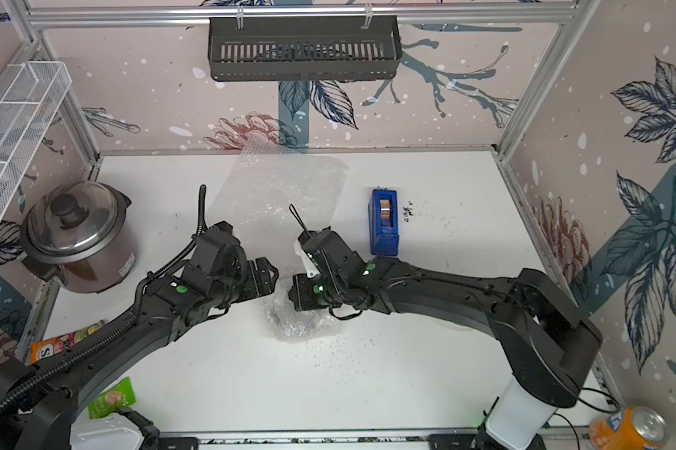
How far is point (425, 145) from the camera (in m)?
1.28
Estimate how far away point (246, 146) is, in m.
1.23
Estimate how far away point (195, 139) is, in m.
1.26
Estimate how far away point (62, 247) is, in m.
0.85
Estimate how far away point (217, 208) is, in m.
1.12
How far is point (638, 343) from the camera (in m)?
0.81
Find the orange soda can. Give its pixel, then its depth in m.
(624, 432), 0.698 m
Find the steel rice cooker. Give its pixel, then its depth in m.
(78, 235), 0.866 m
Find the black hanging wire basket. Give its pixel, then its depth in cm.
(261, 51), 108.3 cm
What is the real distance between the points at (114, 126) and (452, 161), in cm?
96.5
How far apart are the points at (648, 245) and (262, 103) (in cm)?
86.6
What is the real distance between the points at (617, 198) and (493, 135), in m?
0.44
